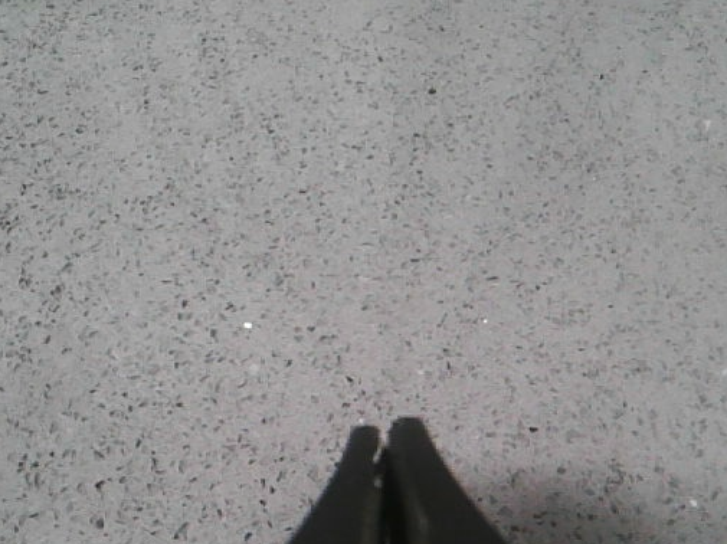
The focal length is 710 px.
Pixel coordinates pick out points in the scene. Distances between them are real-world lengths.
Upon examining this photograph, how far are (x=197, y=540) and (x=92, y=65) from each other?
0.622 feet

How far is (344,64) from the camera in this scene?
29.5cm

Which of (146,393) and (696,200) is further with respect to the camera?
(696,200)

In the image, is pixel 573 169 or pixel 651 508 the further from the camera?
pixel 573 169

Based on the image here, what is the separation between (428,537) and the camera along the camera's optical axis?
78 millimetres

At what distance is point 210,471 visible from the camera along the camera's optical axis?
0.685ft

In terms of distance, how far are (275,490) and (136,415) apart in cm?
4.8

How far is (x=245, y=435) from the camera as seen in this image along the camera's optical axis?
0.704 feet

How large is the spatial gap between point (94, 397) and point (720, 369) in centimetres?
20.1

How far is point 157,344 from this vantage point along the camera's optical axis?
22.8 cm

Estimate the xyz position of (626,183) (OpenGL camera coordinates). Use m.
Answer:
(0.101, 0.034, -0.271)

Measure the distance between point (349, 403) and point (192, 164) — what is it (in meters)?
0.109

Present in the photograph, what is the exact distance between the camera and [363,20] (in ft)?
1.012

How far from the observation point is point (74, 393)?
21.9 cm

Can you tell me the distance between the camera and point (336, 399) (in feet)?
0.727

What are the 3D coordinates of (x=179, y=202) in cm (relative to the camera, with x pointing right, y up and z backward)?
(-6.6, 2.5, -25.6)

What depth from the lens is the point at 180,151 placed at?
0.268m

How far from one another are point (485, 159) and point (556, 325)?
0.073m

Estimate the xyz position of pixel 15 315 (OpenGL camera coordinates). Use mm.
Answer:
(-111, -14, -231)

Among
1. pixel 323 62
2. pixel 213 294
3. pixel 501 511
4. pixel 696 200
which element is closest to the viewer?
pixel 501 511

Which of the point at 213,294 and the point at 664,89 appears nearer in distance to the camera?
the point at 213,294

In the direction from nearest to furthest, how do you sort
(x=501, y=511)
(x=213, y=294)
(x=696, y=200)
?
(x=501, y=511)
(x=213, y=294)
(x=696, y=200)

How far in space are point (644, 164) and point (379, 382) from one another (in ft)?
0.457
